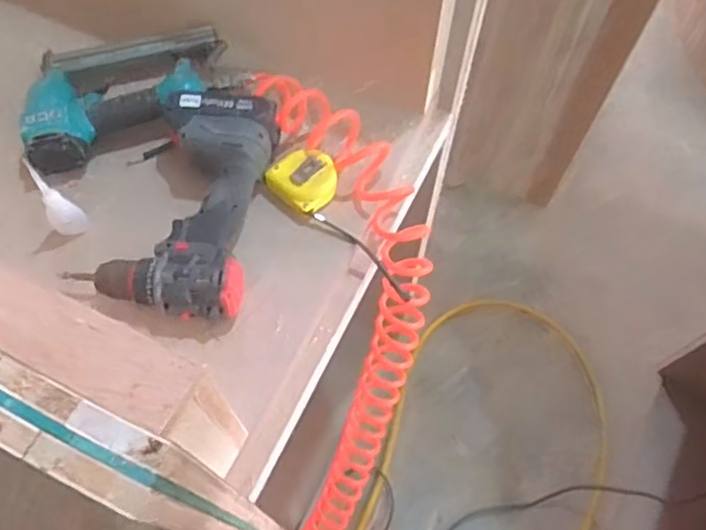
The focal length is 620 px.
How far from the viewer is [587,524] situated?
55.92 inches

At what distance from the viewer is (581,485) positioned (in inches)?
57.37

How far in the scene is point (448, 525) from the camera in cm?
139.6

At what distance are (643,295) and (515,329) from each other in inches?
13.60

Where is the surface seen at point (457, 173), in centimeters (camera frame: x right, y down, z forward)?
(30.5, -26.6, 182.5)

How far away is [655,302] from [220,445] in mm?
1394

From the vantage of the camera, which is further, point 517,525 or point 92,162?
point 517,525

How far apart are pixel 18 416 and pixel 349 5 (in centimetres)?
53.8

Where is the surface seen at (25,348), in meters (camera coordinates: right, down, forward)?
(-0.208, 0.053, 0.397)

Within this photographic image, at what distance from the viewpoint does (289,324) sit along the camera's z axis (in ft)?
2.106

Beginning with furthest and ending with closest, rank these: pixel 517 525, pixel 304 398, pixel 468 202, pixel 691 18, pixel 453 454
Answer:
pixel 691 18 > pixel 468 202 > pixel 453 454 > pixel 517 525 > pixel 304 398

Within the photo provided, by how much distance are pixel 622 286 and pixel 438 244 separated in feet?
1.756

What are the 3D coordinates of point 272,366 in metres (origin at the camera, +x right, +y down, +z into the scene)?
(-0.079, 0.100, 0.616)

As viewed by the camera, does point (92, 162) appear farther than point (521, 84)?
No

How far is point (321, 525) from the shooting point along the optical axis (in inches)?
39.71

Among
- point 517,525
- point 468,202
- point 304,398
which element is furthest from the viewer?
point 468,202

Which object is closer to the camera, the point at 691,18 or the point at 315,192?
the point at 315,192

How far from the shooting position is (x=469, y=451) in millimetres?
1589

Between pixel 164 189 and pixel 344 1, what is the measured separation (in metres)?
0.289

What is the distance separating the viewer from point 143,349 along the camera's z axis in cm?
39.4

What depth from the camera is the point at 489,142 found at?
171.6 centimetres

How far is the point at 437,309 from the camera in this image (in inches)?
75.00

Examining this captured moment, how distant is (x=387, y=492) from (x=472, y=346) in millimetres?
423
